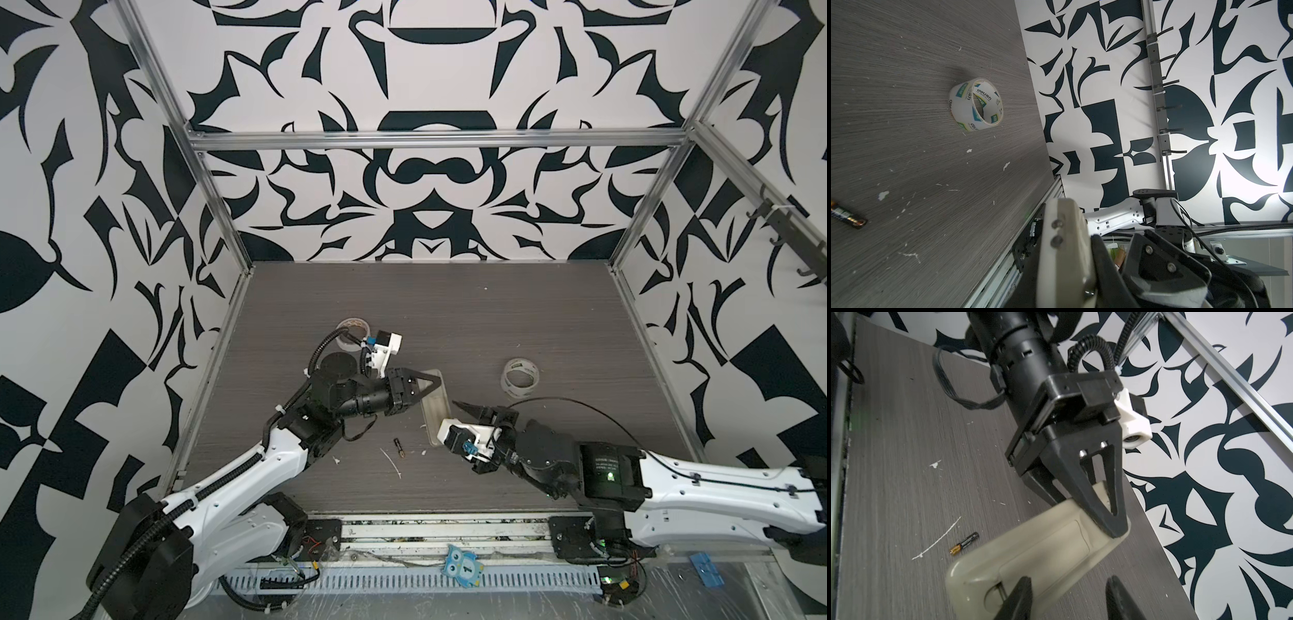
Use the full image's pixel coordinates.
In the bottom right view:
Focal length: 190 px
Q: does the gripper need to shift right to line up with the remote control seen at (x=1046, y=554)
Reply YES or NO.
A: NO
Q: How much approach distance remains between the fingertips and the remote control seen at (x=1046, y=554)? Tell me briefly.
A: About 2.2 centimetres, forward only.
